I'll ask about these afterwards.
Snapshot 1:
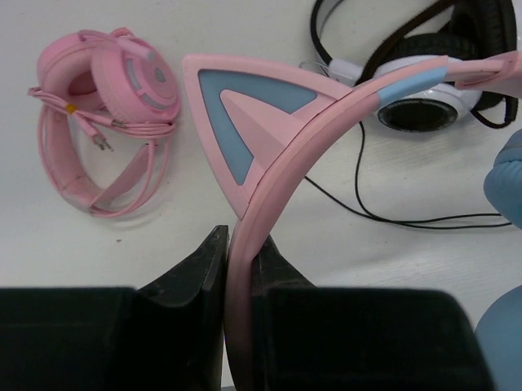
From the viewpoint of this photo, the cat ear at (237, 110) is 0.104 m away.
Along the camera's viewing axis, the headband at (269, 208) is 0.105 m out.
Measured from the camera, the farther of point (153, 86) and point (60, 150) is point (60, 150).
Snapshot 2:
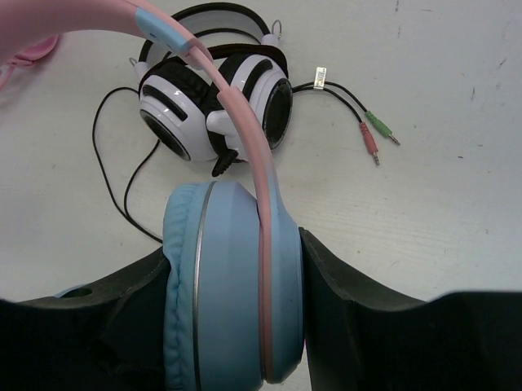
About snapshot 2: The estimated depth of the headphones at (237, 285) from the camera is 0.098 m.
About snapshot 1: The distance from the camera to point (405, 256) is 0.343 m.
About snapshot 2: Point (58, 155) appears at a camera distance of 0.399 m.
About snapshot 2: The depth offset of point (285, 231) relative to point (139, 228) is -0.239 m.
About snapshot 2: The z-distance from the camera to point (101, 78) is 0.414 m.
